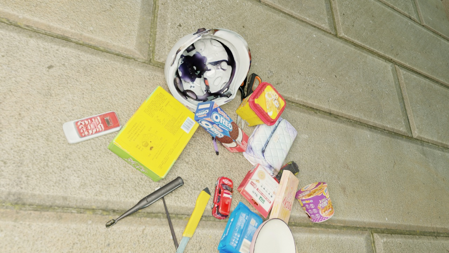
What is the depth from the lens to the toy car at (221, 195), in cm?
91.4
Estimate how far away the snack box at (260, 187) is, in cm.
98.0
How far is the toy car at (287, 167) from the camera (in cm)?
107.1
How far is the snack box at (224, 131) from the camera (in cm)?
93.2
